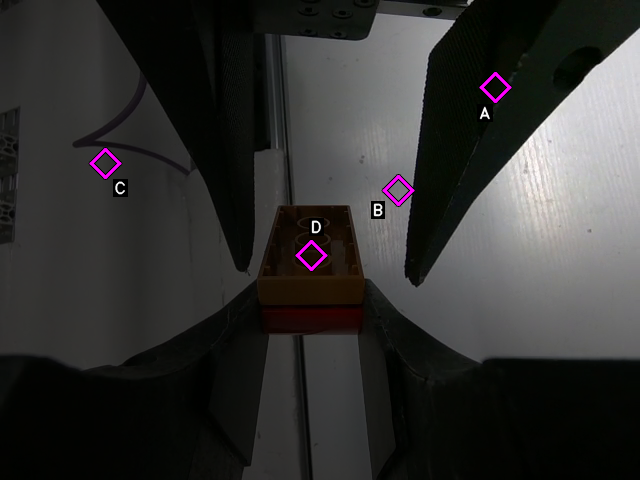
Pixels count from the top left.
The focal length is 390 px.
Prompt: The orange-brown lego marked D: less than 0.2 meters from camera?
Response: Yes

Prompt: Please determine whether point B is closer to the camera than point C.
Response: Yes

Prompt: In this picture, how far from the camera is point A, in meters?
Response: 0.082 meters

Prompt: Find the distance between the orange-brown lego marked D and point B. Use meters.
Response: 0.290 meters

